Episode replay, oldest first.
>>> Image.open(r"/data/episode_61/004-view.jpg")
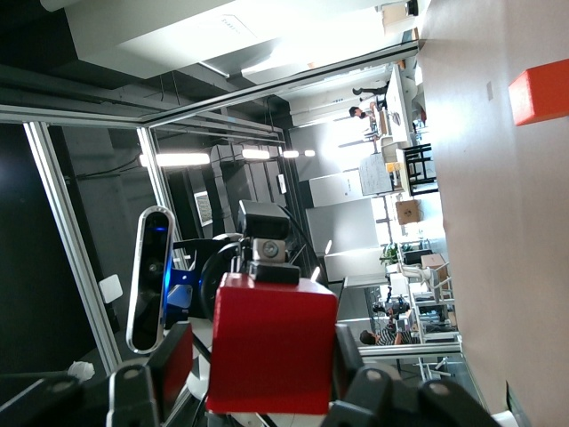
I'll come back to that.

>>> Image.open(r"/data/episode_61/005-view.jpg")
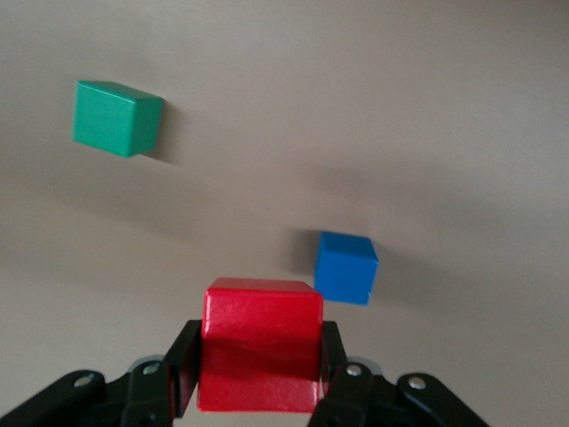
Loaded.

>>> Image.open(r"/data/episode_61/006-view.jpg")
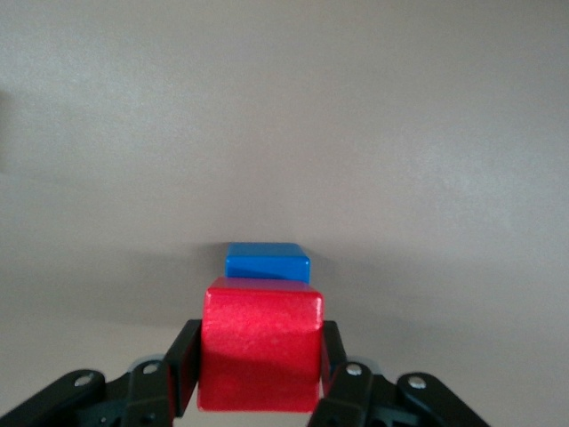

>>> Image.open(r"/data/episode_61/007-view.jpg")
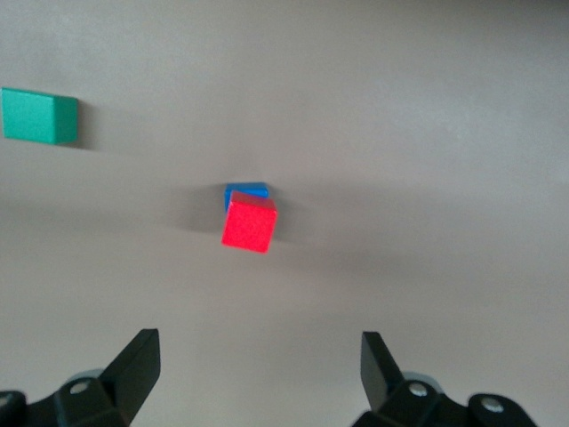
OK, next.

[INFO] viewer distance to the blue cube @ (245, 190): 40.4 cm
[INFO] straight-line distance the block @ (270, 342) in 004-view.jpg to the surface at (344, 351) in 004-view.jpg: 4.1 cm
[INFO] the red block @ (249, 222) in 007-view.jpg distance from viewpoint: 35.9 cm
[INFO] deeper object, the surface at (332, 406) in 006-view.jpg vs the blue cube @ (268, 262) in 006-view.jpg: the blue cube @ (268, 262) in 006-view.jpg
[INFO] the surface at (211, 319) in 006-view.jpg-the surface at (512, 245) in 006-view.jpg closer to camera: the surface at (211, 319) in 006-view.jpg
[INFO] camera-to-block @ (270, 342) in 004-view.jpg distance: 15.8 cm
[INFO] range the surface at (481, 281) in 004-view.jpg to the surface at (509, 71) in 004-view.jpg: 55.5 cm
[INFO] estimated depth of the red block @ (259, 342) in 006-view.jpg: 14.6 cm
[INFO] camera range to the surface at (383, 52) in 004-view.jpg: 121.7 cm
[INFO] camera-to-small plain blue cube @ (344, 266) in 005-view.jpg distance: 30.1 cm
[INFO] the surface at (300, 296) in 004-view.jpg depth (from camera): 15.8 cm
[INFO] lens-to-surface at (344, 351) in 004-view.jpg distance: 12.9 cm
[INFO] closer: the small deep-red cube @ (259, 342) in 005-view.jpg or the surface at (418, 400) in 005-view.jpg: the surface at (418, 400) in 005-view.jpg
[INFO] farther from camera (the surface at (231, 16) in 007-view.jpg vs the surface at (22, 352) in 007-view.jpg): the surface at (22, 352) in 007-view.jpg
